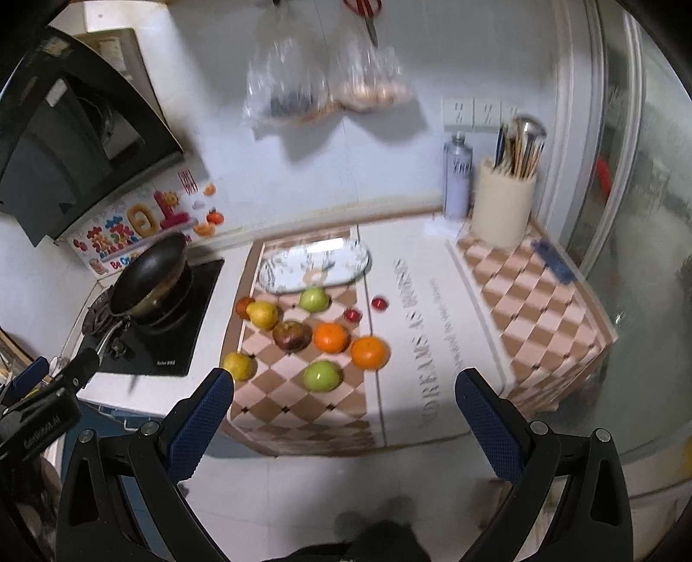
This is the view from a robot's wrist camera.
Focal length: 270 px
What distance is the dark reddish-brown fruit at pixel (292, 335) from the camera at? 0.486 m
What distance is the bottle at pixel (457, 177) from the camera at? 0.601 m
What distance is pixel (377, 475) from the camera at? 0.930 m
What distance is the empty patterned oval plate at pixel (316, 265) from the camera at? 0.667 m
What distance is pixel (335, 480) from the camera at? 0.939 m
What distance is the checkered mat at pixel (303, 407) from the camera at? 0.438 m
